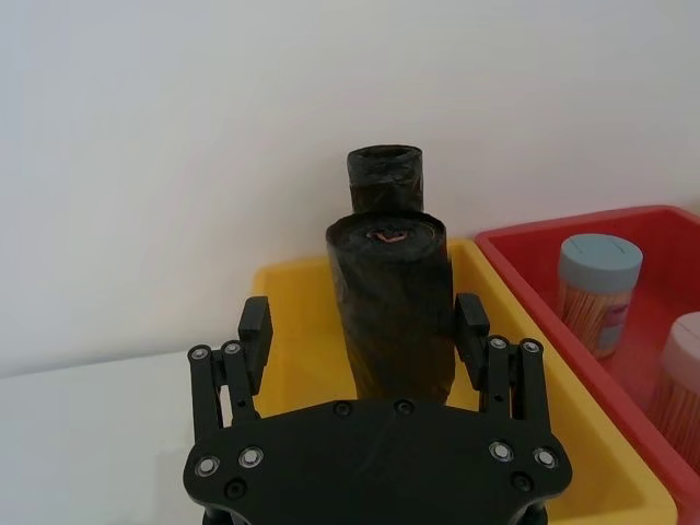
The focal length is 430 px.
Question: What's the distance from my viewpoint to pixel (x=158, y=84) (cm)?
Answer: It's 29.3 cm away.

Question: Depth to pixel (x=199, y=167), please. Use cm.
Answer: 32.2 cm.

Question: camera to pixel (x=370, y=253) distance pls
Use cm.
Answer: Close to 15.2 cm.

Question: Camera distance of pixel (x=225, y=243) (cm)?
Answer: Roughly 35.5 cm from the viewpoint.

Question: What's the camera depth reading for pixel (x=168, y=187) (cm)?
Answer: Somewhere near 32.5 cm.

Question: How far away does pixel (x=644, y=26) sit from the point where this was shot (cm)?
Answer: Somewhere near 33.3 cm.

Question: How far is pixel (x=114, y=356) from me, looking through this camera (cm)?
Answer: I'd estimate 37.2 cm.

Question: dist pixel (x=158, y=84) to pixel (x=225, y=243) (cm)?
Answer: 12.7 cm

